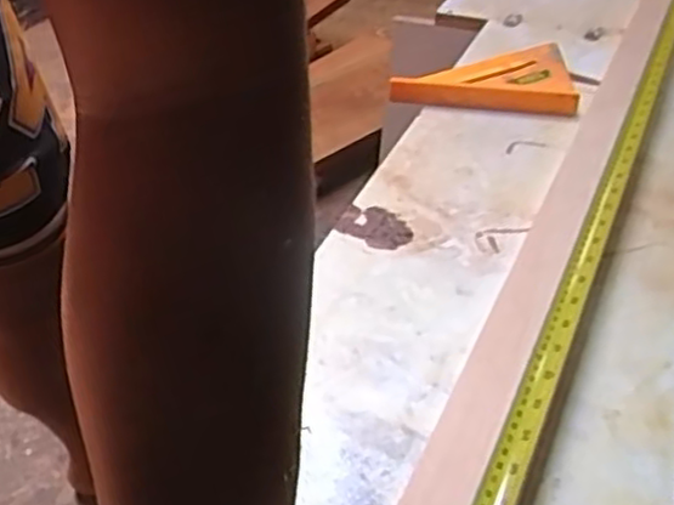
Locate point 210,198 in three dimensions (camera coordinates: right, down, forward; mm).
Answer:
(-42, -18, 254)

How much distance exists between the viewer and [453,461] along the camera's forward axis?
1.375 ft

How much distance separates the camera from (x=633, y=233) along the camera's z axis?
66.1 cm

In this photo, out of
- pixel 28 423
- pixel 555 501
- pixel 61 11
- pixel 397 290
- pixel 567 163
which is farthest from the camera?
pixel 28 423

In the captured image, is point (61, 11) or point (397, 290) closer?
point (61, 11)

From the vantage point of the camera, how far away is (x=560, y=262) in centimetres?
56.7

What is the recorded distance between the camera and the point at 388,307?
1.850 feet

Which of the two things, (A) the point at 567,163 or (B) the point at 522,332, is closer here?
(B) the point at 522,332

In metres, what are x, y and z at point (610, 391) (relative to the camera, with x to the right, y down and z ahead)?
(0.163, 0.085, 0.513)

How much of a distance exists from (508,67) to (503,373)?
514 mm

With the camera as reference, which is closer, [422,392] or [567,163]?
[422,392]

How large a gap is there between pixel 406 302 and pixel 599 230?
149 millimetres

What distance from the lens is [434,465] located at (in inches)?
16.43

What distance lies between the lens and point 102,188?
26.6 centimetres

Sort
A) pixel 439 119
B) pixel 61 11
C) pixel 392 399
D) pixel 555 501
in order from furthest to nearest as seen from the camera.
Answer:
pixel 439 119
pixel 392 399
pixel 555 501
pixel 61 11

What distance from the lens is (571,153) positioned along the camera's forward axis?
28.52 inches

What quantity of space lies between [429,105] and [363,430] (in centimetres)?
43.3

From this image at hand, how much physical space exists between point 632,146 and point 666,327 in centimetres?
19.2

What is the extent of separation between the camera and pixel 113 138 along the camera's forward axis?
0.846 feet

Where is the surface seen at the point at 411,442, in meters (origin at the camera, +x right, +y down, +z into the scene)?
(0.040, 0.111, 0.471)

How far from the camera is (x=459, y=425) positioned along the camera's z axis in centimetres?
44.1

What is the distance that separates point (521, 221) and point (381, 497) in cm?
29.0

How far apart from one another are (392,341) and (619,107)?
371mm
